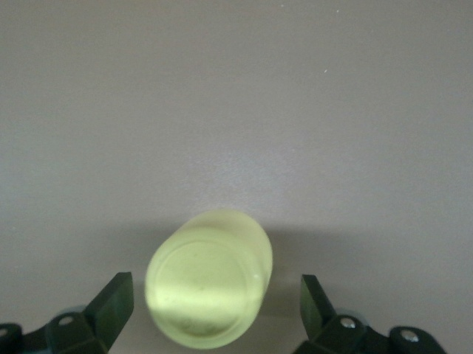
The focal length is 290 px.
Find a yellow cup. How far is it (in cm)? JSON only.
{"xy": [209, 272], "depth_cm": 12.8}
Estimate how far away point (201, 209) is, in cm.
22.0
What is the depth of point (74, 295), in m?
0.216
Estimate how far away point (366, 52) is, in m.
0.229
